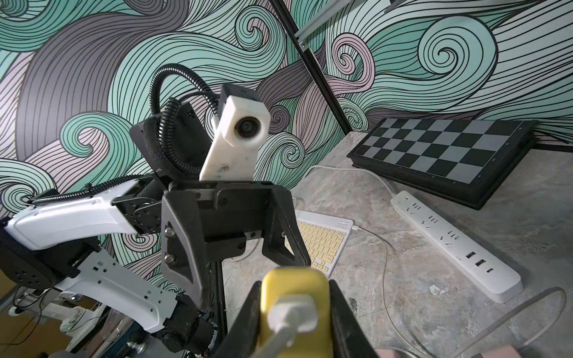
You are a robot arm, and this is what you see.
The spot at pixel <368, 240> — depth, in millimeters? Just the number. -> 447
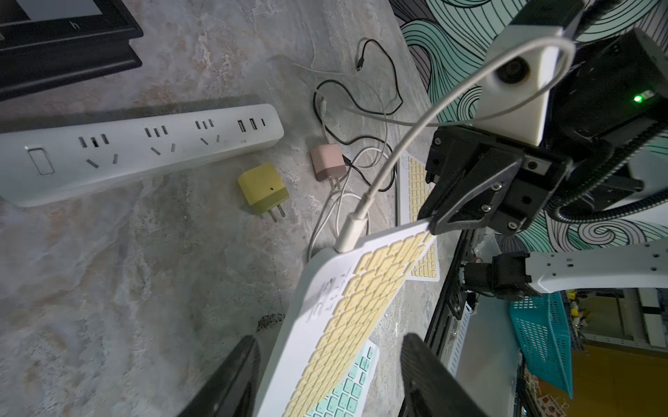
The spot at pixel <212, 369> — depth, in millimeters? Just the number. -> 229
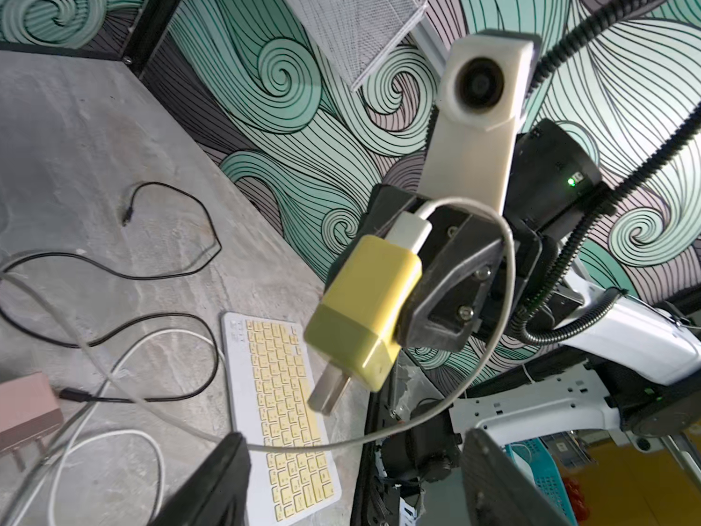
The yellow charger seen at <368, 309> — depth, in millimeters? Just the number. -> 106
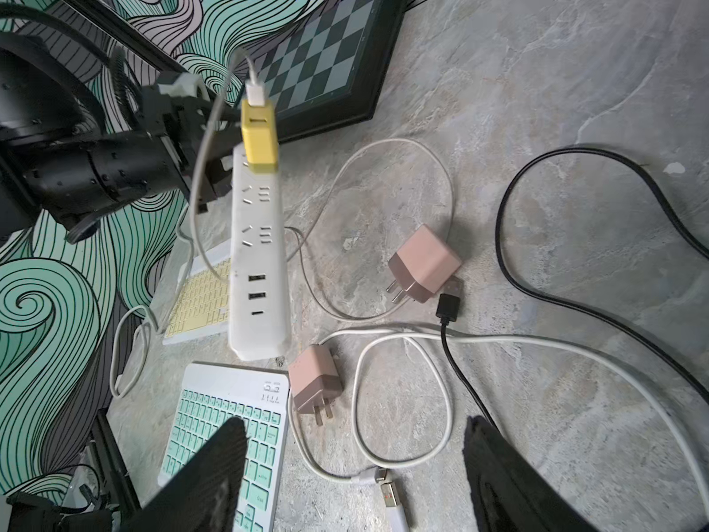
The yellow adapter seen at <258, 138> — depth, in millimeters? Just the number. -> 236
